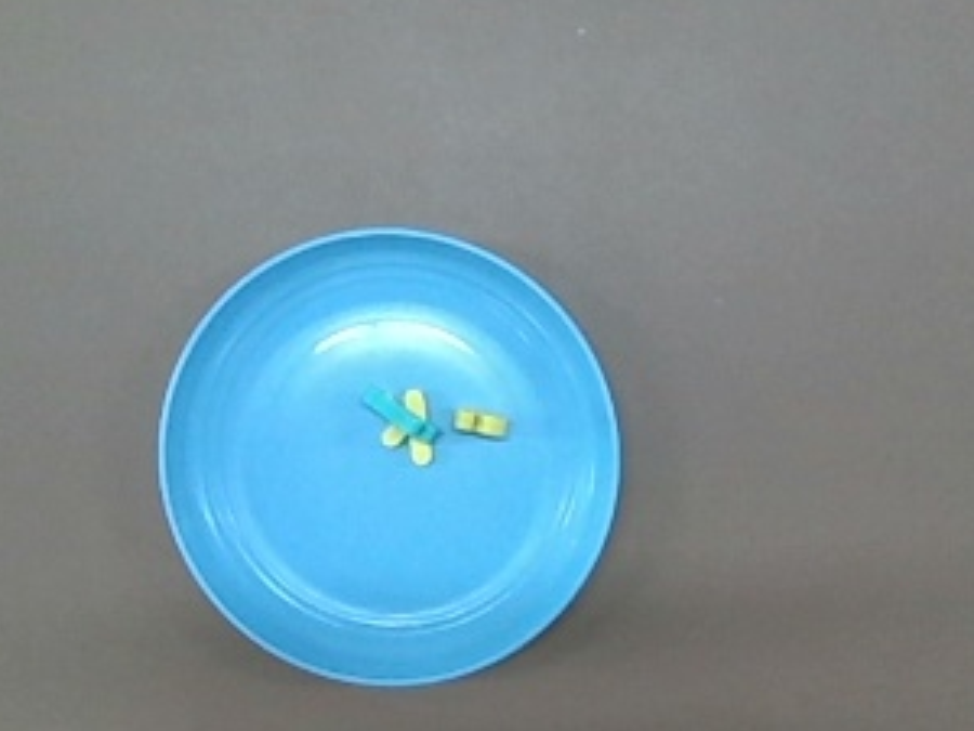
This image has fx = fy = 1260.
- the blue plate seen at (371, 566) width across: 0.196 metres
